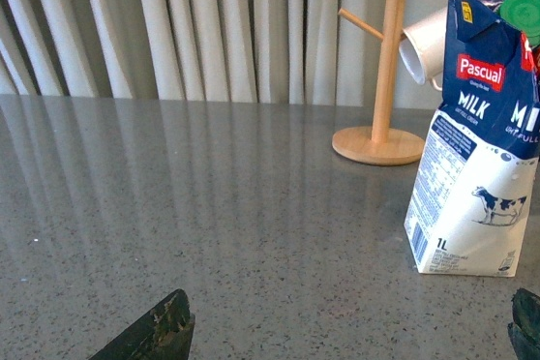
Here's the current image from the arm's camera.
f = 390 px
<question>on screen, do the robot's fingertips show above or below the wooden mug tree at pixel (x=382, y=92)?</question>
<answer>Below.</answer>
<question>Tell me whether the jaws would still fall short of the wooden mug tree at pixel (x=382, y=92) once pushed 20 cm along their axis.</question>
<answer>Yes.</answer>
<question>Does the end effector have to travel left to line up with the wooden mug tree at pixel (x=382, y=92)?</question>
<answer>No.</answer>
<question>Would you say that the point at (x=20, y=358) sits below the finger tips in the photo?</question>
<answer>Yes.</answer>
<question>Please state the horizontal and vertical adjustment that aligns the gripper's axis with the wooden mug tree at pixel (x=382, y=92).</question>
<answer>8.3 cm to the right, then 4.0 cm down.</answer>
